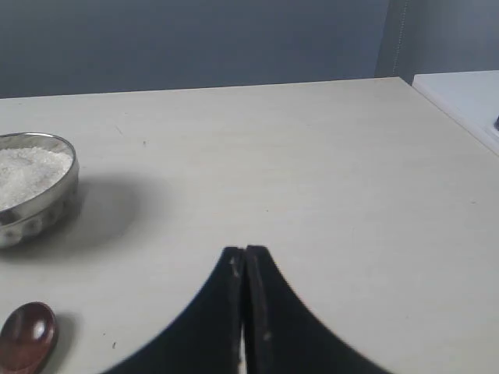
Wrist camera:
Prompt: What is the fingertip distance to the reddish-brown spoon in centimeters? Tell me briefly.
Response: 23.9 centimetres in a straight line.

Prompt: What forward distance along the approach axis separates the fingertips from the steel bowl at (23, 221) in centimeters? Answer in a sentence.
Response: It's 18.8 centimetres.

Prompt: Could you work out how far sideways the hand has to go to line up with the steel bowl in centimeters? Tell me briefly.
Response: Just about 18.3 centimetres to the left.

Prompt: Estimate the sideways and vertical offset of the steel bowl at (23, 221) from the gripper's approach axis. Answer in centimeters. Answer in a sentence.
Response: The gripper should go 18.3 centimetres to the left and 8.0 centimetres down.

